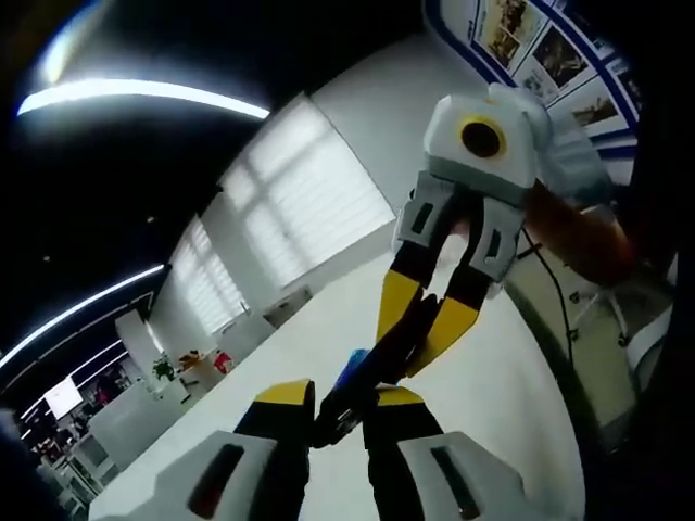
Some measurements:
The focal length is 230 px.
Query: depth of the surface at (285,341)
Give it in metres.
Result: Maybe 0.974m.
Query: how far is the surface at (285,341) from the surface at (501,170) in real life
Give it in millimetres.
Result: Around 1006mm.
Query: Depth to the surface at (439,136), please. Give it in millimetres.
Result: Looks like 110mm.
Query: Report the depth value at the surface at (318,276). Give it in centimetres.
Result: I'd estimate 263.0cm.
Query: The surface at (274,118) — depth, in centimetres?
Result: Estimated at 214.7cm.
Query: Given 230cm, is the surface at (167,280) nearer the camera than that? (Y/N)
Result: N.
